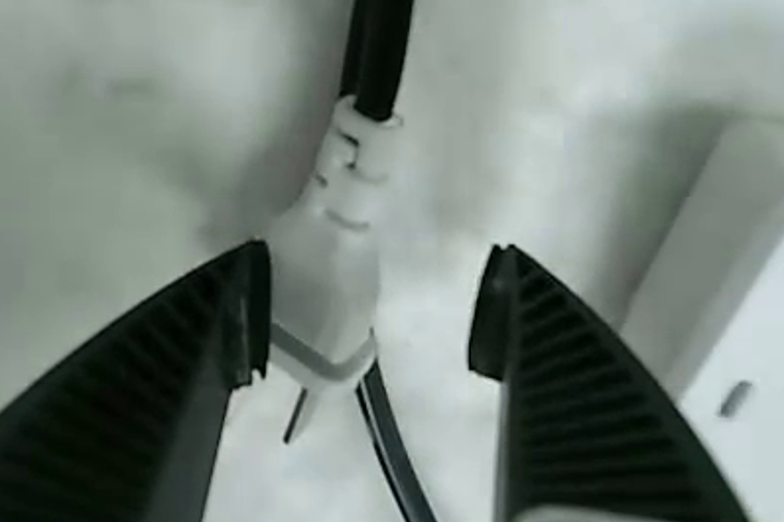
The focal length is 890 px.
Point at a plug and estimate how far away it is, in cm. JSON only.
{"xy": [322, 245], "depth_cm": 12.3}
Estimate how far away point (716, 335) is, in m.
0.123
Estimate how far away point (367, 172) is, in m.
0.118
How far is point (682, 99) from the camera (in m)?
0.123
